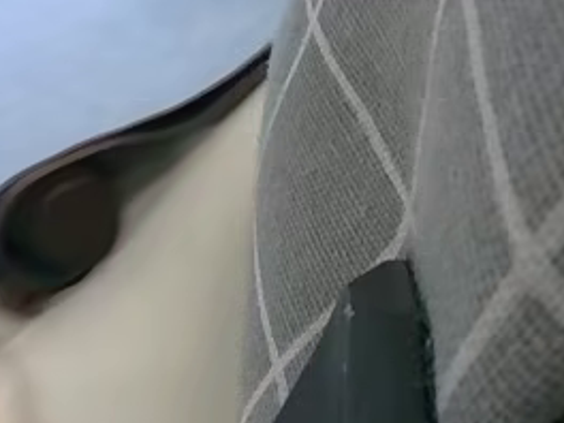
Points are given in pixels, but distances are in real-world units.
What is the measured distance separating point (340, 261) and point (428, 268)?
0.129ft

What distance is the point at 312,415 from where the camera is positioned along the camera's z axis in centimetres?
6.5

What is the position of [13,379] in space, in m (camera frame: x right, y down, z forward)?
(-0.072, 0.046, 0.235)

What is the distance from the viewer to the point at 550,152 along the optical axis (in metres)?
0.06

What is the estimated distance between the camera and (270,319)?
129 mm

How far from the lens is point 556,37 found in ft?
0.20

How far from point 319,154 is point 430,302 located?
0.184ft

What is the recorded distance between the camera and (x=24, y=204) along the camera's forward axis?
0.726 feet

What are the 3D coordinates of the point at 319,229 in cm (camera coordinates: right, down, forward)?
(0.5, 0.3, 12.1)

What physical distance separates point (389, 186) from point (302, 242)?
21mm

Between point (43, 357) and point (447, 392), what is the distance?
18.8cm

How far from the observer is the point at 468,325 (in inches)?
2.50

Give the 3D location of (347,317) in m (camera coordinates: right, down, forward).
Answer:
(0.006, 0.009, 0.074)

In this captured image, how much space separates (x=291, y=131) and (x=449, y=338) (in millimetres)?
73

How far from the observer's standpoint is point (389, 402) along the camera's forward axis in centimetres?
6.3

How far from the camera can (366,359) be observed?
68mm

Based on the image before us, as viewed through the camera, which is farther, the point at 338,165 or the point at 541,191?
the point at 338,165

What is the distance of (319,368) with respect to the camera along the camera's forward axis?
0.07 m
